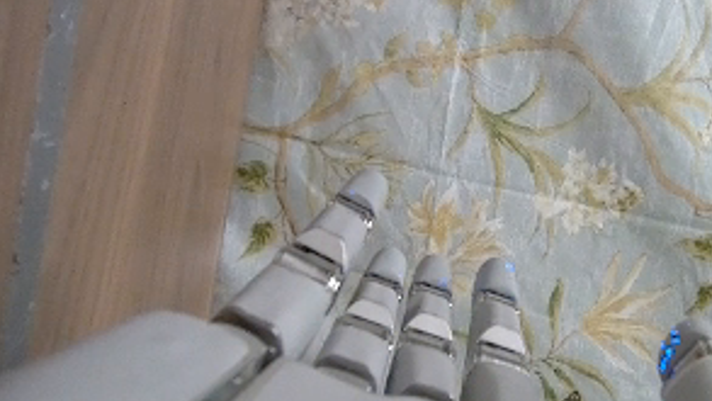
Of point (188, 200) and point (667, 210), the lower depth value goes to point (188, 200).
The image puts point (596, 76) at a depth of 47.8cm.
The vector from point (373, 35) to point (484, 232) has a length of 18.6cm.
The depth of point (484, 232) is 48.8cm.
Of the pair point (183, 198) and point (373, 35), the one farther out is point (373, 35).
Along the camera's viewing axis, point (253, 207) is 50.1cm out.
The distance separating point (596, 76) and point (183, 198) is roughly 35.7cm.
